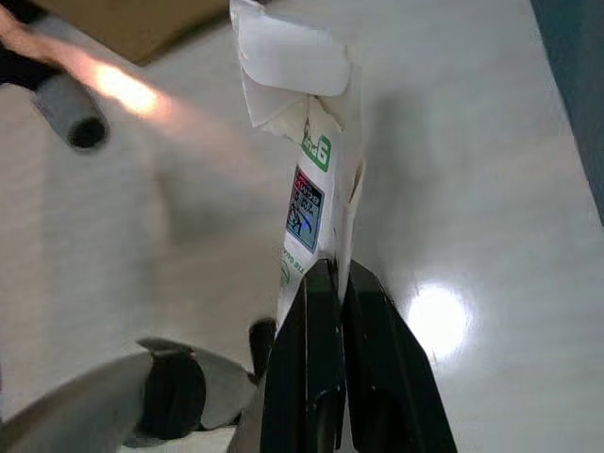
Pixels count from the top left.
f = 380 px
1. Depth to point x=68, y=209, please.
I'd estimate 82.0 centimeters.
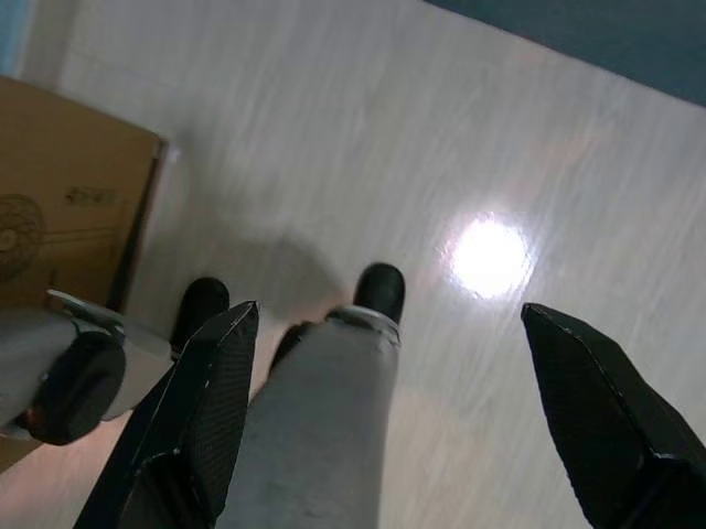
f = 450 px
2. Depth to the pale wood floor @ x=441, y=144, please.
I'd estimate 58.2 centimeters.
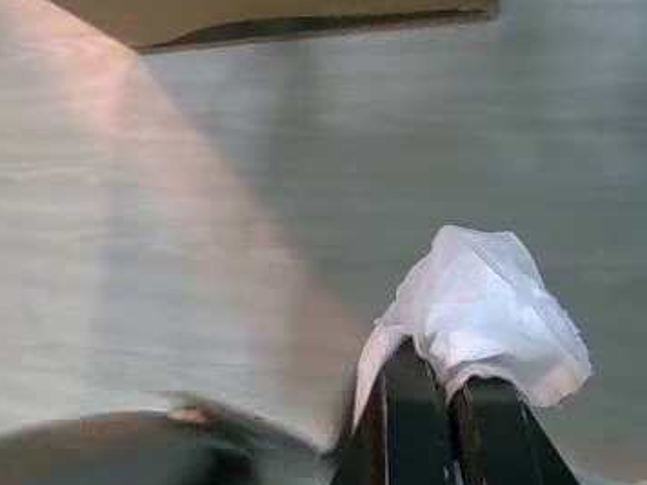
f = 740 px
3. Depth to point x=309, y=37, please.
I'd estimate 71.7 centimeters.
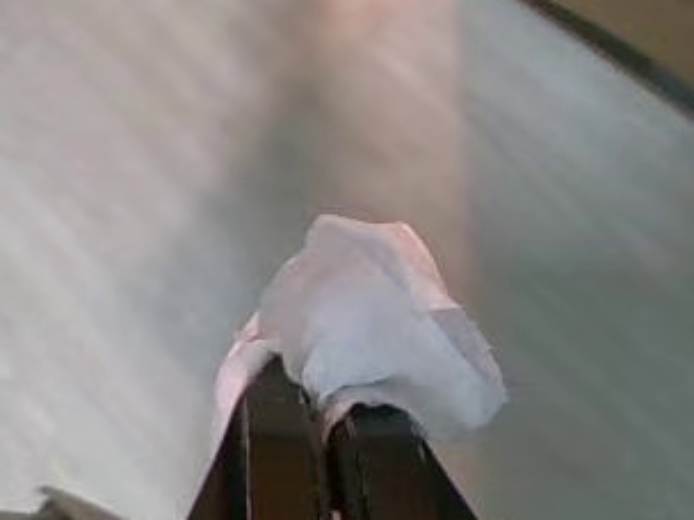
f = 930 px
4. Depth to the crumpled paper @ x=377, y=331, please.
I'd estimate 9.6 centimeters.
